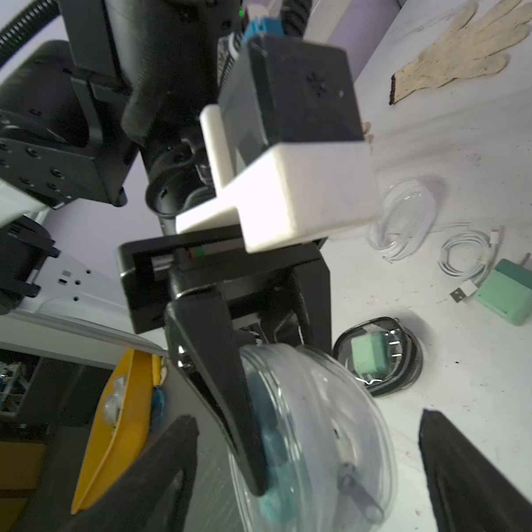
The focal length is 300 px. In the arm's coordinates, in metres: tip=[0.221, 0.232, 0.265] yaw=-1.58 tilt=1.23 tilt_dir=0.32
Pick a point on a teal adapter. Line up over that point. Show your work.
Teal adapter: at (513, 289)
Spot straight below the gripper: (348, 438)
Error right in the image ≈ 0.051 m
Error up in the image ≈ 0.129 m
Image right, in the arm's axes = (cos(yaw), sin(yaw)) = (cos(-1.58), sin(-1.58)) = (-0.009, -1.000)
Image up, in the arm's axes = (-sin(yaw), cos(yaw)) = (1.000, -0.009)
Move = error right · image right + error up · image up = 0.051 · (-0.009, -1.000) + 0.129 · (1.000, -0.009) = (0.129, -0.052) m
Goal = tip + move = (0.221, 0.232) + (0.129, -0.052) = (0.350, 0.180) m
Length of the move = √(0.129² + (-0.052)²) = 0.139 m
Lined up already (within 0.02 m)? 0.139 ≥ 0.02, so no
